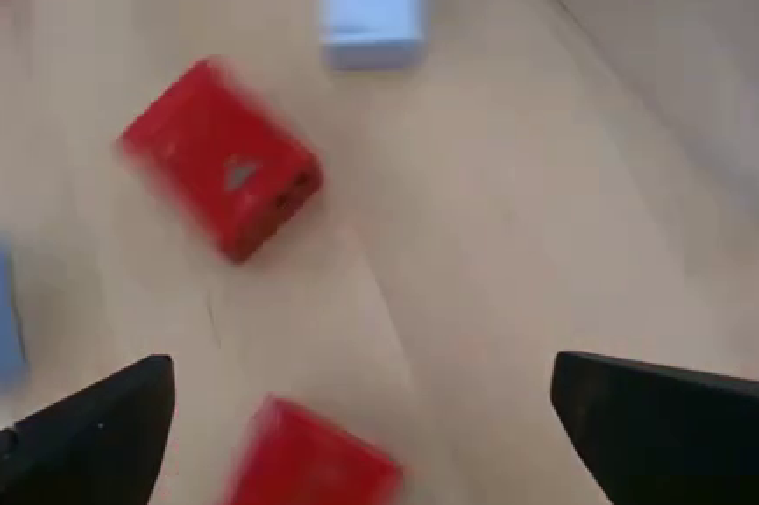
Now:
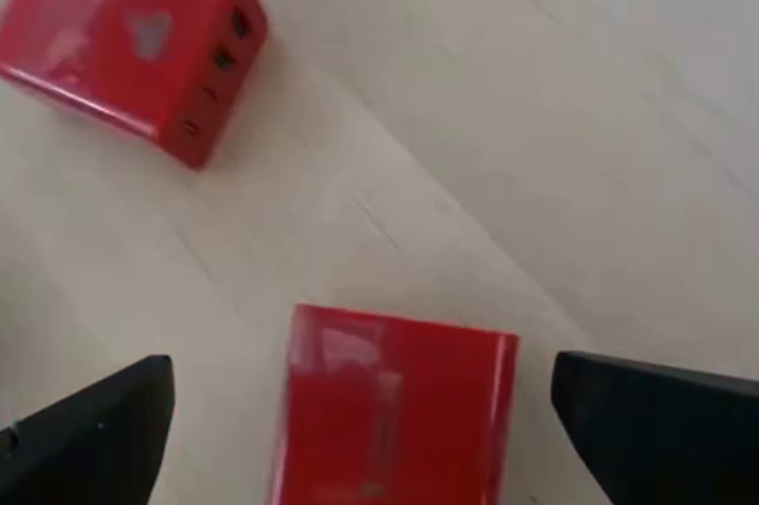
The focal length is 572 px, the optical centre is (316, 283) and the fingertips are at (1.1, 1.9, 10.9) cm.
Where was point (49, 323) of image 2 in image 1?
[91, 330]
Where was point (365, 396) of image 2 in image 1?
[296, 475]
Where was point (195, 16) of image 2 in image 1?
[273, 173]
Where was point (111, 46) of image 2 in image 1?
[210, 170]
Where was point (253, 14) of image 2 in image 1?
[313, 178]
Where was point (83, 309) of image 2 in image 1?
[119, 329]
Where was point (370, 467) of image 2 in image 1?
out of view
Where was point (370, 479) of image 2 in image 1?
out of view
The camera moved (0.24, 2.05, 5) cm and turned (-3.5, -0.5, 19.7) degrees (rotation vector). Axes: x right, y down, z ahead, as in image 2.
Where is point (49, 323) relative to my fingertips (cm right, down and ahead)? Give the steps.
Match in image 1: (91, 330)
Lens distortion: small
With the camera's turn undone = (91, 330) rotated by (3.5, 0.5, -19.7) degrees = (121, 367)
Parallax in x = 121 - 49 = 72 px
Pixels from centre = 121 - 316 = -195 px
Depth = (focal length * move right - pixels from centre * move ahead) / parallax = (572 * 0.24 - (-195) * 5) / 72 = (137.28 - (-975)) / 72 = 1112.28 / 72 = 15.4 cm
Right of the camera = (x - centre x) * depth / focal length = (49 - 316) * 15.4 / 572 = -7.2 cm
Down from the camera = (y - centre y) * depth / focal length = (323 - 283) * 15.4 / 572 = 1.1 cm
From the fingertips = (right, down, depth) - fingertips = (-7.2, 1.1, 15.4) - (1.1, 1.9, 10.9) = (-8.3, -0.8, 4.5) cm
Between the fingers? no
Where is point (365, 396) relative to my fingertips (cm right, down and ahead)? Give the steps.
Match in image 1: (296, 475)
Lens distortion: small
With the camera's turn undone = (296, 475) rotated by (3.5, 0.5, -19.7) degrees = (360, 432)
Parallax in y = 432 - 396 = 36 px
Pixels from centre = 432 - 283 = 149 px
Depth = (focal length * move down - pixels from centre * move ahead) / parallax = (572 * 2.05 - 149 * 5) / 36 = (1172.6 - 745) / 36 = 427.6 / 36 = 11.9 cm
Right of the camera = (x - centre x) * depth / focal length = (365 - 316) * 11.9 / 572 = 1.0 cm
Down from the camera = (y - centre y) * depth / focal length = (396 - 283) * 11.9 / 572 = 2.4 cm
From the fingertips = (right, down, depth) - fingertips = (1.0, 2.4, 11.9) - (1.1, 1.9, 10.9) = (-0.1, 0.5, 1.0) cm
Between the fingers? maybe
